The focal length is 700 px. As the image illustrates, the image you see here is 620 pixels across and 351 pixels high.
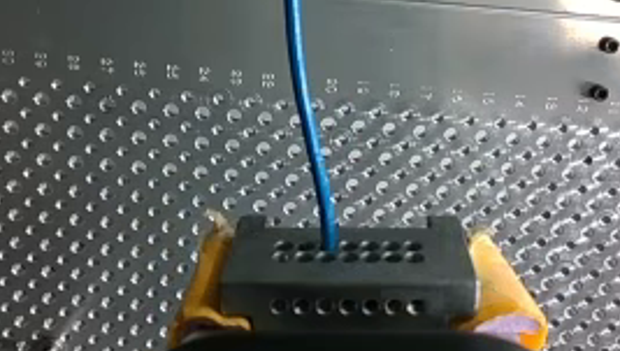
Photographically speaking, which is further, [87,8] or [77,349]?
[77,349]

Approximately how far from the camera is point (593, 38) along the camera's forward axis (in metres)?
0.422

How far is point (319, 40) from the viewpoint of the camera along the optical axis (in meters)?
0.428

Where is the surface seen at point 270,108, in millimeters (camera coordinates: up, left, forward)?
(43, 25, 443)

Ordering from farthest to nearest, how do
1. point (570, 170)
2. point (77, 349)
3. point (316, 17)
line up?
point (77, 349)
point (570, 170)
point (316, 17)

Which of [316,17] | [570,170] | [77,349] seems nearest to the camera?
[316,17]

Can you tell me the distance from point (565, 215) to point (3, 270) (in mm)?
380

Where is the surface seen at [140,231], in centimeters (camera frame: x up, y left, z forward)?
(-3.7, 11.3, 47.3)

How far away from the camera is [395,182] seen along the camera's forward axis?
1.497 ft

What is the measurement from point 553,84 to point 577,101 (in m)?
0.019

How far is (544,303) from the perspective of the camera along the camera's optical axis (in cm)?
48.4

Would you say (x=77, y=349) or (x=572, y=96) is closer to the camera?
(x=572, y=96)

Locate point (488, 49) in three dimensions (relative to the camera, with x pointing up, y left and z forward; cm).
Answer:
(7.7, -11.0, 42.6)

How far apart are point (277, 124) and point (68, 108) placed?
0.431 ft

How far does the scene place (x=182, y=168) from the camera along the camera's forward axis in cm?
45.8

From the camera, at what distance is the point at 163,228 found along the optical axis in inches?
18.65

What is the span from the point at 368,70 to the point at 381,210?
94 mm

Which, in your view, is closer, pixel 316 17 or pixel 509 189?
pixel 316 17

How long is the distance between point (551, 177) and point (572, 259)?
6.2 centimetres

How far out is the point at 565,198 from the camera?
18.02 inches

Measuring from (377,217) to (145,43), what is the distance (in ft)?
0.609

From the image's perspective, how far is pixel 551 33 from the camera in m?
0.422

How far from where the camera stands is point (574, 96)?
434 mm
